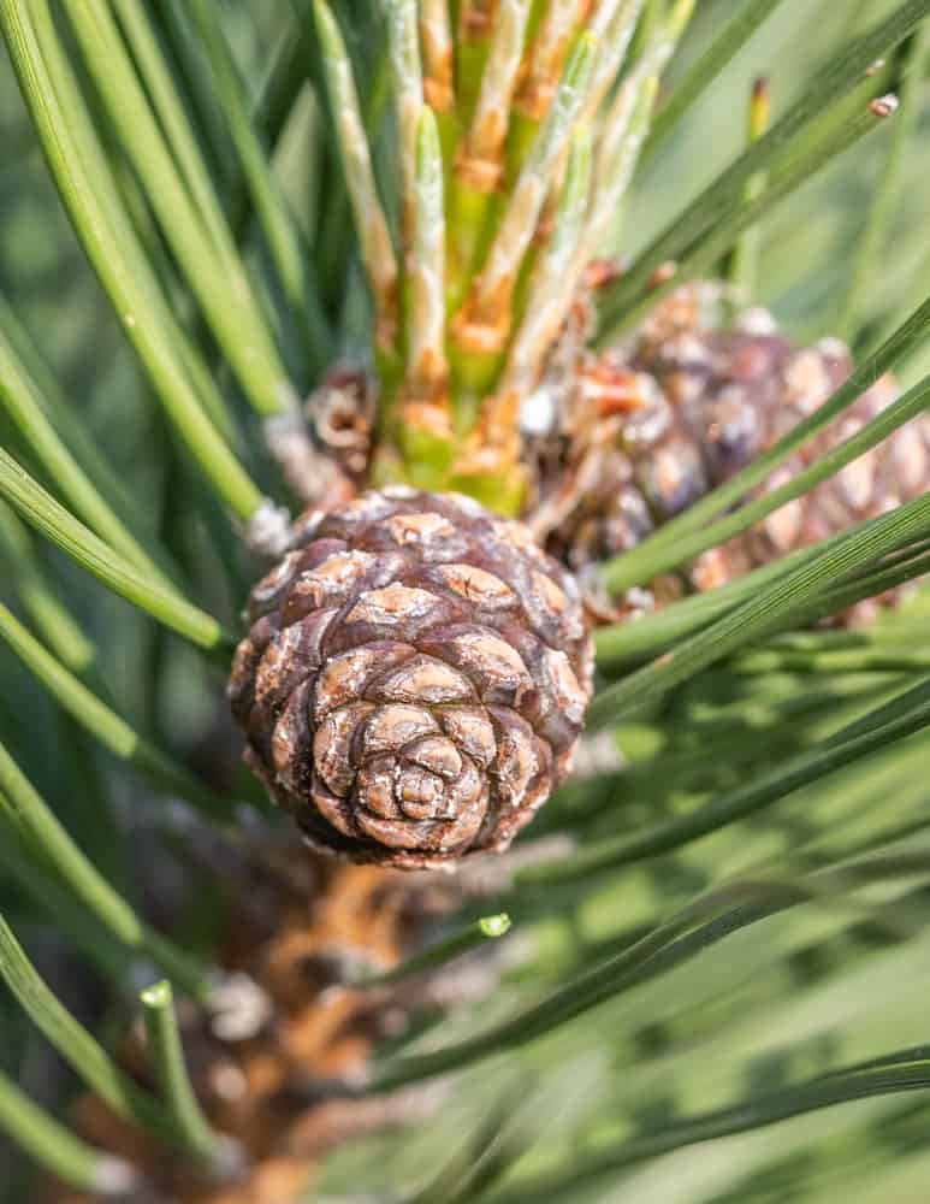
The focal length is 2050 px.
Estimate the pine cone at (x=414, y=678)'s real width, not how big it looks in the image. 2.1 centimetres
